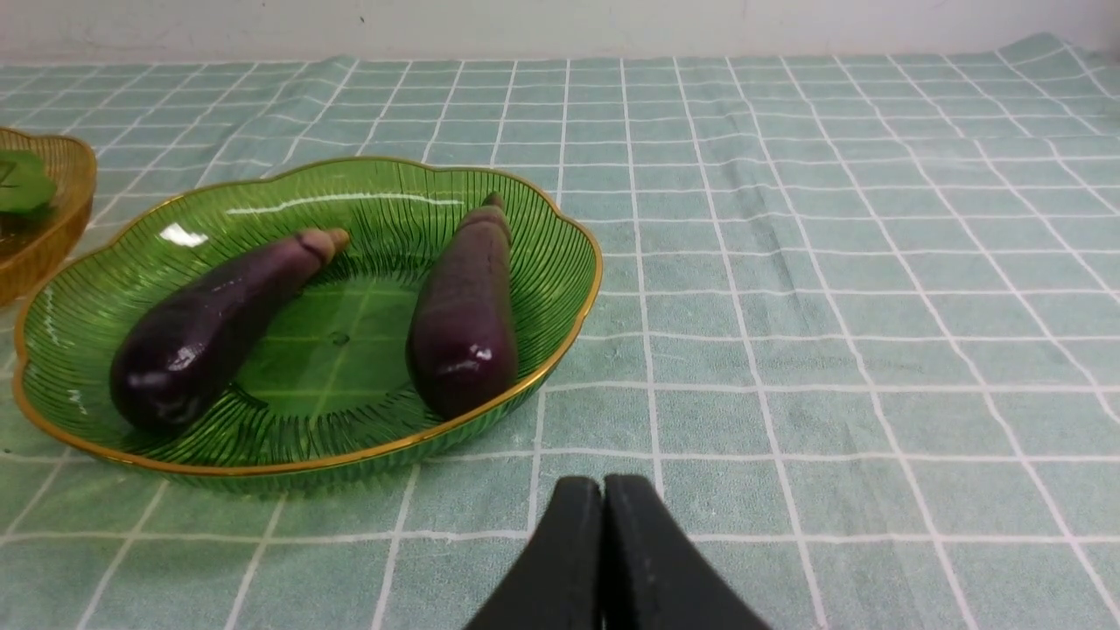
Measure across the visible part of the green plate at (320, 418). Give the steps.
Actual span ≈ 23.7 cm
Edges: (14, 393), (601, 263)
Span in the image = √((601 - 14)² + (393 - 263)²) = 601 px
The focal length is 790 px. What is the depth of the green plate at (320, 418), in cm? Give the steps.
Distance = focal length · actual span / span in the image = 790 · 23.7 / 601 = 31.2 cm
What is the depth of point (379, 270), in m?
0.431
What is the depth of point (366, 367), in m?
0.364
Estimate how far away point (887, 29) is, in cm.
72.4
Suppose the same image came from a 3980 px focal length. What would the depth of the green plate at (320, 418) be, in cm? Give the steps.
Distance = focal length · actual span / span in the image = 3980 · 23.7 / 601 = 156.9 cm
